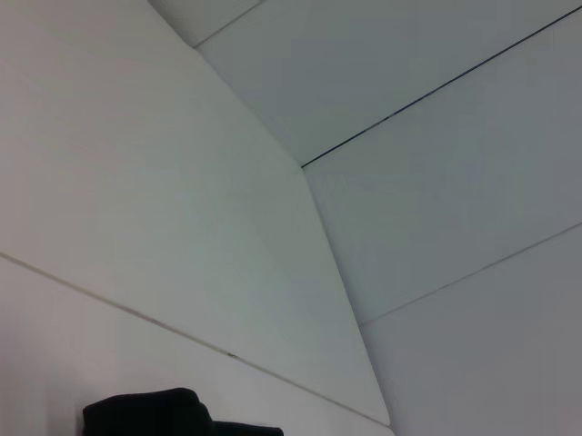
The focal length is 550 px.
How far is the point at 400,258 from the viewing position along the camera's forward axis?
39.63 inches

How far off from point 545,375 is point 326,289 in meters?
0.348

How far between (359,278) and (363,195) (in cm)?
17.0

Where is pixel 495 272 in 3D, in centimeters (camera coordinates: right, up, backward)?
(34.1, -8.4, -90.5)

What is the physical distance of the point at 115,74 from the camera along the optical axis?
60.8 centimetres

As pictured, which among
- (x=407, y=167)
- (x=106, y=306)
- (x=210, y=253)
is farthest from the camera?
(x=407, y=167)

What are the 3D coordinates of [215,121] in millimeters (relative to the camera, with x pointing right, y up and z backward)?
(-104, 151, -836)

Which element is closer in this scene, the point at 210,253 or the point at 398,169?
the point at 210,253

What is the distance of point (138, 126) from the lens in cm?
59.5

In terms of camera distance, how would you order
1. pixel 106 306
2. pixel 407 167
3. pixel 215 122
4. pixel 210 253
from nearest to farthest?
pixel 106 306, pixel 210 253, pixel 215 122, pixel 407 167

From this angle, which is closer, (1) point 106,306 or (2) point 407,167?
(1) point 106,306

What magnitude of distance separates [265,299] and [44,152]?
33.1 centimetres

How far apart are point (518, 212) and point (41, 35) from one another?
0.750m

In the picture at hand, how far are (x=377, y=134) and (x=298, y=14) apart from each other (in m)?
0.313

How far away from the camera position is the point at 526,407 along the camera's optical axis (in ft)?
2.665

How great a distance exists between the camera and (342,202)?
111.8cm

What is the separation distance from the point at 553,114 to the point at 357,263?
0.425m

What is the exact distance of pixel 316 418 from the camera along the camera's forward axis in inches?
25.34

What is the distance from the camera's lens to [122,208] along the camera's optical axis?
48.7 cm

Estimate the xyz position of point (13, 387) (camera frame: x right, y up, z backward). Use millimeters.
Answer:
(-147, -90, -302)

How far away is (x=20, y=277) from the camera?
0.346 meters

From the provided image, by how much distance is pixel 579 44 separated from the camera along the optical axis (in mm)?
983

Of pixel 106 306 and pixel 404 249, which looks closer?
pixel 106 306
